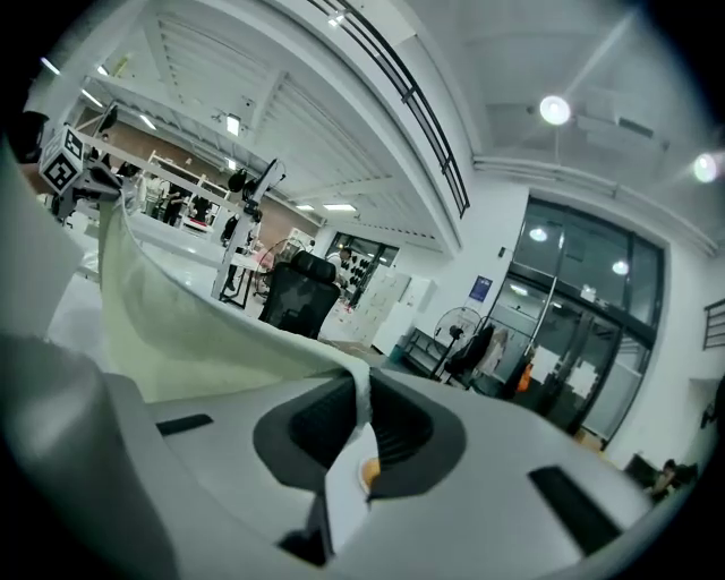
(1) What's the depth of pixel 487,271 in this frame? (in centimeters) Just the number.
Solution: 272
(2) What's the depth of pixel 412,337 in this frame? (in centimeters) Just the number.
Solution: 314
(3) What's the depth of pixel 435,351 in this frame? (in centimeters) Just the number.
Solution: 284
(4) What's the depth of pixel 378,352 in this frame? (in centimeters) Just the number.
Solution: 321
(5) What's the depth of pixel 449,326 in this frame? (in centimeters) Just the number.
Solution: 283
(6) What's the depth of pixel 331,184 in this frame? (in centimeters) Just the number.
Solution: 325
(7) Guess how far pixel 317,324 is from the lens. (in centimeters) Just the number.
Solution: 121
